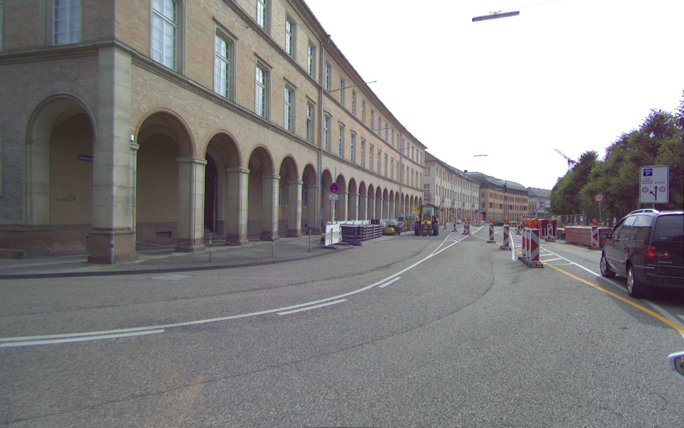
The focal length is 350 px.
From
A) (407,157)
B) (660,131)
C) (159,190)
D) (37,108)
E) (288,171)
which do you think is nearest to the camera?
(37,108)

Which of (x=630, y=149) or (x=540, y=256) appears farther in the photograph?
(x=630, y=149)

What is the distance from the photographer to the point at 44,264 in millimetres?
9141

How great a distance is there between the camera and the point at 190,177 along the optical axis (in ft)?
42.5

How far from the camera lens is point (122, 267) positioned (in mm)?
9044

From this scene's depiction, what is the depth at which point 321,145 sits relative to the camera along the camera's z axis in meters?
25.5

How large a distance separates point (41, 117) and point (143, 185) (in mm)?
4407

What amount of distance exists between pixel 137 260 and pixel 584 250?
18.0 meters

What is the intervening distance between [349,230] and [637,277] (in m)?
15.1

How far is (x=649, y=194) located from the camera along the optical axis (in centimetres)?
1993

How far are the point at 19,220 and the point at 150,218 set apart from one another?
4746 millimetres

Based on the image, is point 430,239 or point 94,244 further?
point 430,239

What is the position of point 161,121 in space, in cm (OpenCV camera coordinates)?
(-691, -343, 1323)

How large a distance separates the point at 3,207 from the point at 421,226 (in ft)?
86.9

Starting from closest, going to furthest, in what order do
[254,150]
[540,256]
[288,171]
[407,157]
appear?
1. [540,256]
2. [254,150]
3. [288,171]
4. [407,157]

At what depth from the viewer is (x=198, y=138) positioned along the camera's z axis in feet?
43.6

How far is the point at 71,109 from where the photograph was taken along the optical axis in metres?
11.8

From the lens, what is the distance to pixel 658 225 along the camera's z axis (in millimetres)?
6354

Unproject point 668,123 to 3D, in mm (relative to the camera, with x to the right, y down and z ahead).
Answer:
(27498, -7551, 29808)

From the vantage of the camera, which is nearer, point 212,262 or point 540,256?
point 212,262

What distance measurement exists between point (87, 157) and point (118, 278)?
6591 mm

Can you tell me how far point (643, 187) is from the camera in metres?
20.1

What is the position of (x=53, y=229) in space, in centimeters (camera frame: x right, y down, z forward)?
(-946, 41, 1139)
